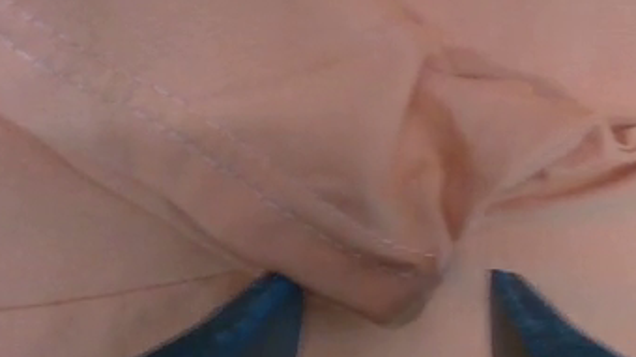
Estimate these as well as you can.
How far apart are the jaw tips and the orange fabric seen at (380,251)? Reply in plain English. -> The orange fabric seen at (380,251) sits 0.007 m from the gripper's fingertips.
